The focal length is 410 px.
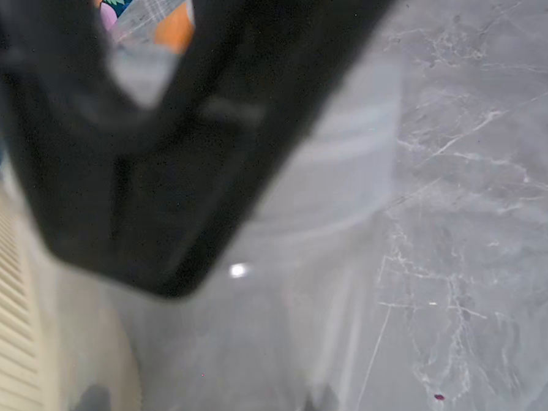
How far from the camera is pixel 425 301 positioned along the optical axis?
28.7 cm

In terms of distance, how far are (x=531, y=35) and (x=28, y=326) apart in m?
0.45

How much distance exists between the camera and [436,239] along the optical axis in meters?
0.31

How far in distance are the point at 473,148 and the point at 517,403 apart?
0.17 m

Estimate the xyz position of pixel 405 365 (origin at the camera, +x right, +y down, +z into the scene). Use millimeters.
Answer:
(76, 89, 269)

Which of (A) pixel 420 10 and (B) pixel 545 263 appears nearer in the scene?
(B) pixel 545 263

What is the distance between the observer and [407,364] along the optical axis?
26.9 centimetres

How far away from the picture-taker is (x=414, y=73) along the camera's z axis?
40.1 centimetres

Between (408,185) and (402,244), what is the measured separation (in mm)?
50

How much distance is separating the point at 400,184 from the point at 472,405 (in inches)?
5.81

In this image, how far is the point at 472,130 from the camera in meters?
0.35

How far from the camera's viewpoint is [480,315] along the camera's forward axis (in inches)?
10.83

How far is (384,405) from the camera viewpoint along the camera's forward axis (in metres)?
0.26

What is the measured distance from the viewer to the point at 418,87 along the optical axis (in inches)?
15.35

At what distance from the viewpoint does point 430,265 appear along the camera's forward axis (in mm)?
299

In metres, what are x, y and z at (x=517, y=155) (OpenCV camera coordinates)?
(0.176, -0.036, 0.328)

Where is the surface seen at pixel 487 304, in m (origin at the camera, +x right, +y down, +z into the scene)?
(0.127, 0.055, 0.278)

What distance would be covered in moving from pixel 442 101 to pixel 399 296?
0.573ft

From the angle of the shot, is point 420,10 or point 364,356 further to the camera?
point 420,10

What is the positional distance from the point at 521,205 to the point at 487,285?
0.207 ft
